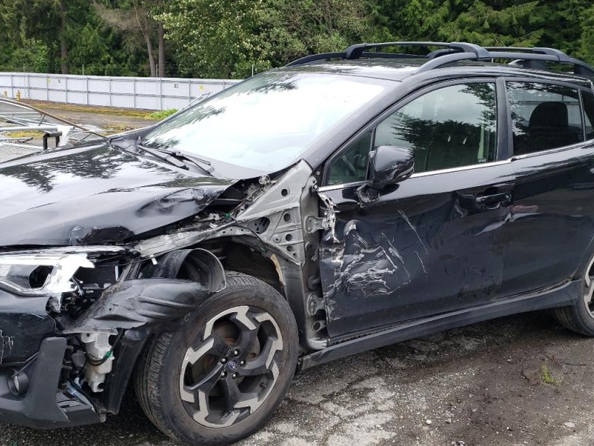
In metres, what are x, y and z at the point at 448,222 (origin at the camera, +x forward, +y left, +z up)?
(3.72, -0.78, 0.00)

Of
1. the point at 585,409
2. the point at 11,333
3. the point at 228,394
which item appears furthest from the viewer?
the point at 585,409

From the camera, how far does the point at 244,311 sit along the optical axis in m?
3.08

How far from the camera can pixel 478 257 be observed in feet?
12.8

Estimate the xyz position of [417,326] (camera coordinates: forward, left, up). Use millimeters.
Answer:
(3756, -628, -544)

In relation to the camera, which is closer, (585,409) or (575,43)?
(585,409)

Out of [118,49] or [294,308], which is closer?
[294,308]

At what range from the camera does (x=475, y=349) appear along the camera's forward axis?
4526mm

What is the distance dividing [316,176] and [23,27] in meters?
51.6

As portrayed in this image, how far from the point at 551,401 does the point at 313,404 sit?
1.29 metres

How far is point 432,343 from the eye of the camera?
4.58 meters

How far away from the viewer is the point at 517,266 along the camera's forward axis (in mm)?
4099

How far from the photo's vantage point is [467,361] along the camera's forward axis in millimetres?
4330

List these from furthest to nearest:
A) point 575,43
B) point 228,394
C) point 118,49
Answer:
point 118,49 > point 575,43 > point 228,394

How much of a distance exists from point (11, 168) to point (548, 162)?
9.66 ft

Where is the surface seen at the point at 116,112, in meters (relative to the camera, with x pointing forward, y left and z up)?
(30.69, 7.68, 4.71)

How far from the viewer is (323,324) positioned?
343cm

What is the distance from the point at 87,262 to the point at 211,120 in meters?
1.67

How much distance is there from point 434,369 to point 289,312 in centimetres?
135

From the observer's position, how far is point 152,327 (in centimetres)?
277

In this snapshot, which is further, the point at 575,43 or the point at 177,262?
the point at 575,43

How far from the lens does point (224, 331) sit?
3118 mm

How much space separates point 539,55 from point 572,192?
924 millimetres
